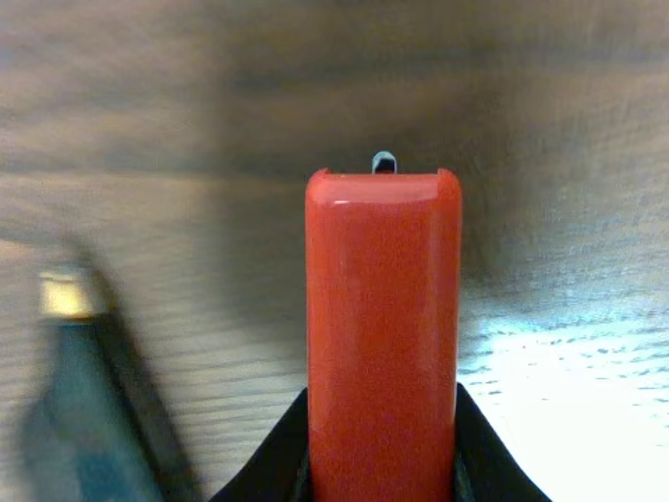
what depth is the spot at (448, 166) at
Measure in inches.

3.9 inches

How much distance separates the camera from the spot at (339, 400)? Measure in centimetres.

6.2 centimetres

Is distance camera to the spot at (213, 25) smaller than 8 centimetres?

No

